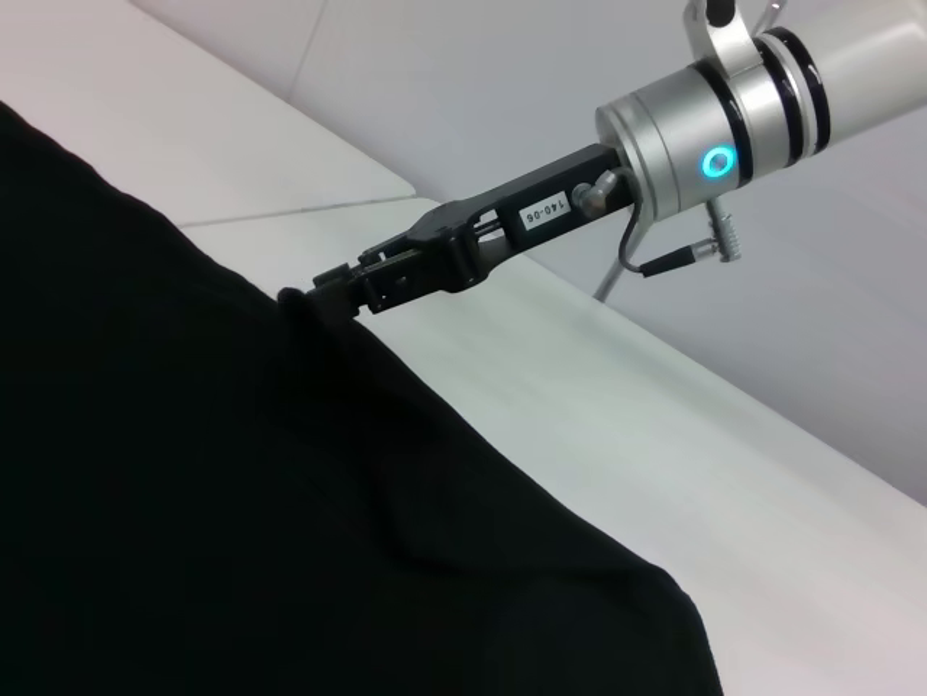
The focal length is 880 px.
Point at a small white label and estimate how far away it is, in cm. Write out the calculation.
Position in the image: (555, 206)
Edges: (523, 220), (568, 200)
Size in pixels = √((568 - 523)² + (220 - 200)²) = 49 px
Actual size ≈ 2.0 cm
Distance = focal length × actual size / size in pixels = 880 × 2.0 / 49 = 35.9 cm
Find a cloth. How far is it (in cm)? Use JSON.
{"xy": [246, 506], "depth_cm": 35.2}
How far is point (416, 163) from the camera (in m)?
0.891
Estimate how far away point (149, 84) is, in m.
0.749
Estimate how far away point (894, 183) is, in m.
0.737
